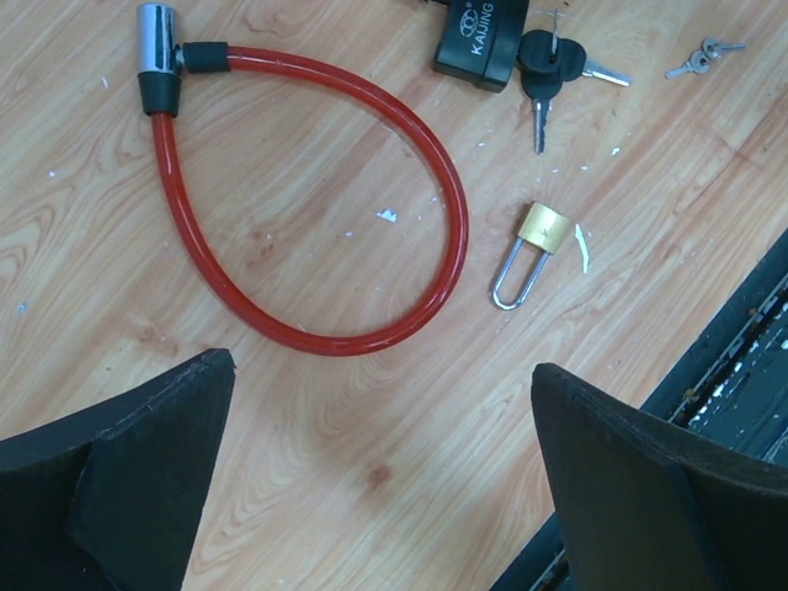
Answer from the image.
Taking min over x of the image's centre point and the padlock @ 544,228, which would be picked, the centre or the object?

the centre

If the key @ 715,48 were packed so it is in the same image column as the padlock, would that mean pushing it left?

yes

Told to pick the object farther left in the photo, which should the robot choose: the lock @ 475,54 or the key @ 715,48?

the lock

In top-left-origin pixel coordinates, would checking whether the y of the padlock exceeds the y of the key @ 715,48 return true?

yes

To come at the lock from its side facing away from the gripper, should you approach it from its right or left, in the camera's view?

right

